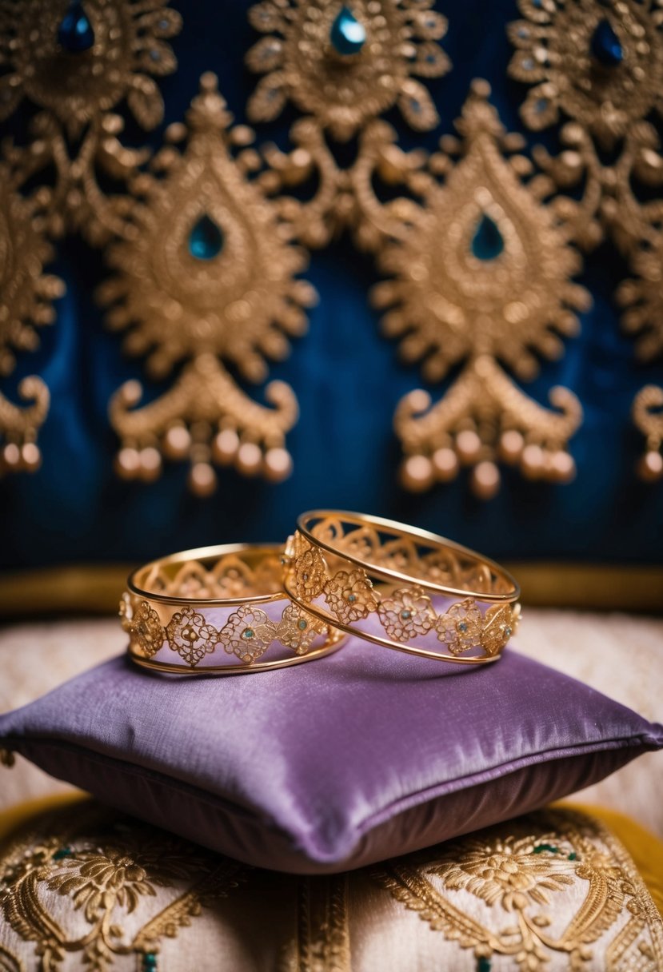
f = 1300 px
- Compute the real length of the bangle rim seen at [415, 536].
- Along its longest axis, the bangle rim seen at [415, 536] measures 6.9 cm.
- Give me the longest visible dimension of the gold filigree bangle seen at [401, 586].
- The real-world length of the gold filigree bangle seen at [401, 586] comes to approximately 6.3 cm.
